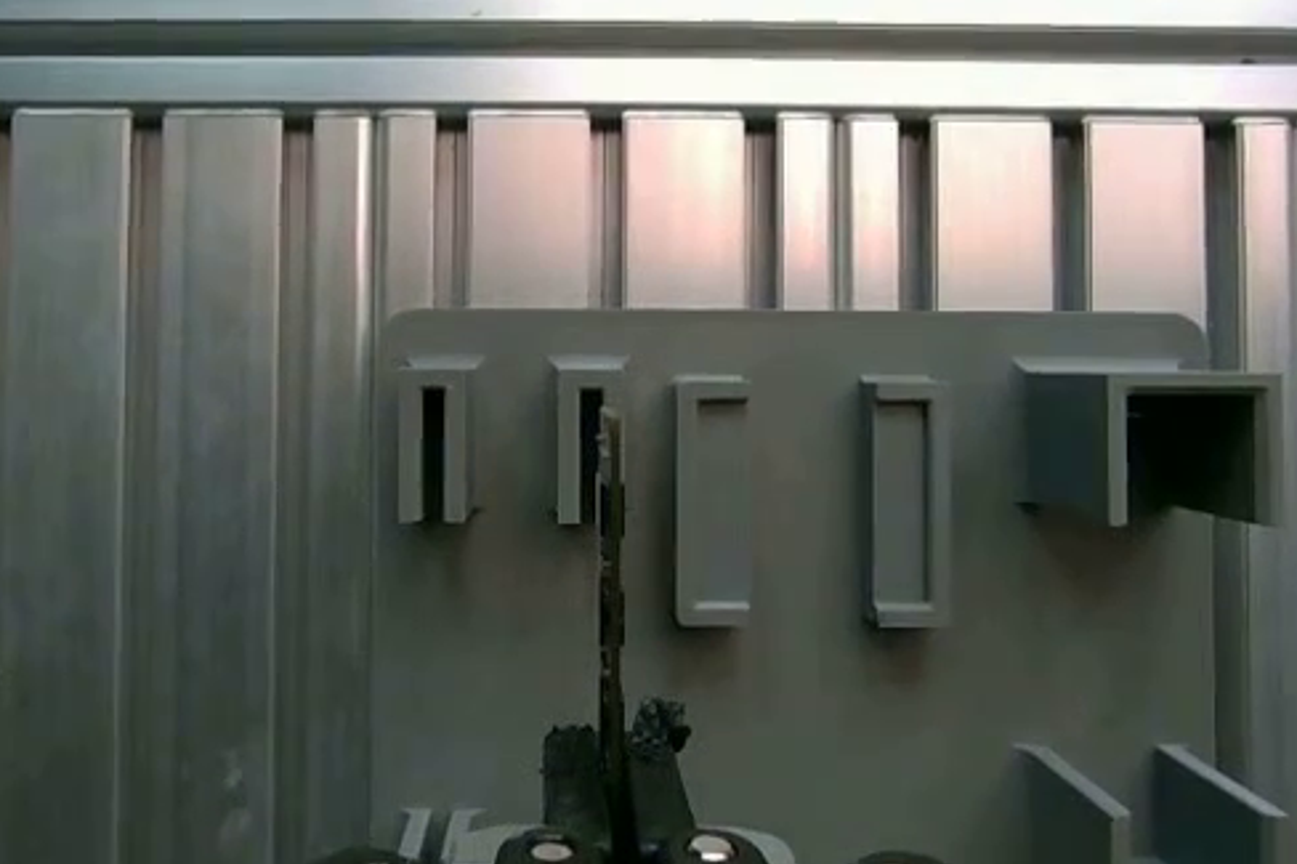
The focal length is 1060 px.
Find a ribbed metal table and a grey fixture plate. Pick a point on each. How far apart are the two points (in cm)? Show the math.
Ribbed metal table: pixel (35, 474), depth: about 26.7 cm
Grey fixture plate: pixel (803, 735), depth: about 25.8 cm
Offset across the image: about 20.3 cm
Depth offset = 26.7 - 25.8 = 0.9 cm
Straight-line distance = sqrt(offset across the image^2 + depth offset^2) = sqrt(20.3^2 + 0.9^2) = 20.3 cm
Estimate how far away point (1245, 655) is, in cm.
26.4
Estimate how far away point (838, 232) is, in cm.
26.9
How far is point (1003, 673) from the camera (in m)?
0.258
